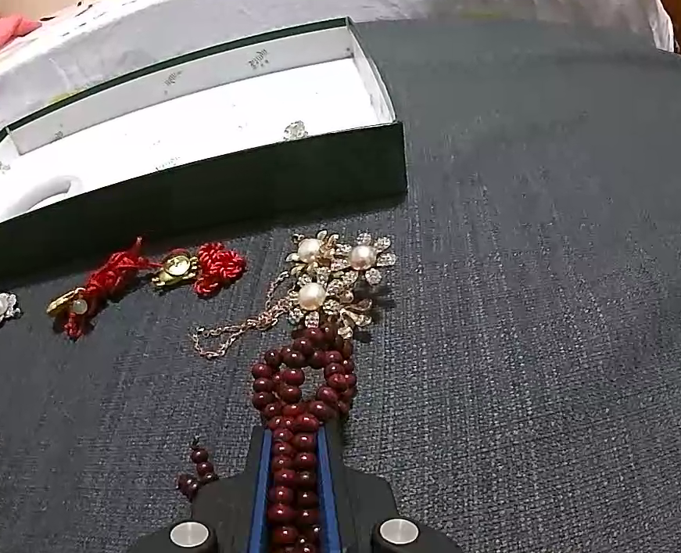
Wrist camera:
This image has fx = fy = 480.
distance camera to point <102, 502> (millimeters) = 123
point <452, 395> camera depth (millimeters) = 135
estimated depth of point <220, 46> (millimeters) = 344
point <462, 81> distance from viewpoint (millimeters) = 297
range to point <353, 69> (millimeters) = 336
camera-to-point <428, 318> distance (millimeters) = 157
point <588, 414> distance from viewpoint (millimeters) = 122
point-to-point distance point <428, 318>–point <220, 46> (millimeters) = 298
